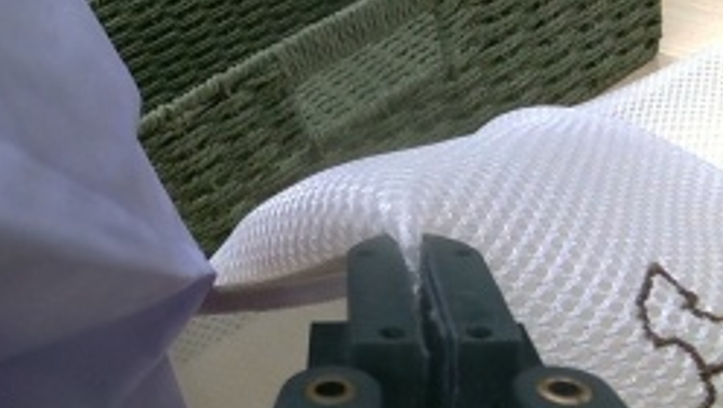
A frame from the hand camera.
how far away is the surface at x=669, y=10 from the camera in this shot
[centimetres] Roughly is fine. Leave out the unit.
43
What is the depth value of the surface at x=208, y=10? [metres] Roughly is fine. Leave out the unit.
0.50
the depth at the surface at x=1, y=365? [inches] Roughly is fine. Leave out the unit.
4
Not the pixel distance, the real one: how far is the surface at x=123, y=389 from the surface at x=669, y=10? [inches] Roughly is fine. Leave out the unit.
17
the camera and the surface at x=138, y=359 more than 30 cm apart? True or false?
false
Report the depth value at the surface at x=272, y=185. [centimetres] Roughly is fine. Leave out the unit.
31
